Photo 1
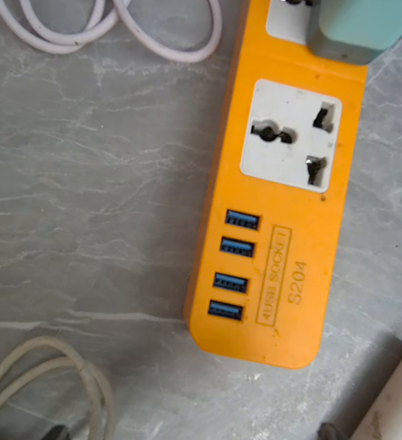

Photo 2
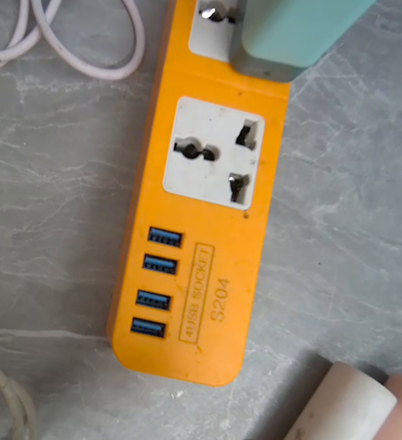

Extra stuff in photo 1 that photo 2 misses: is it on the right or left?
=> Left.
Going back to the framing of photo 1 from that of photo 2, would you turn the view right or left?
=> Left.
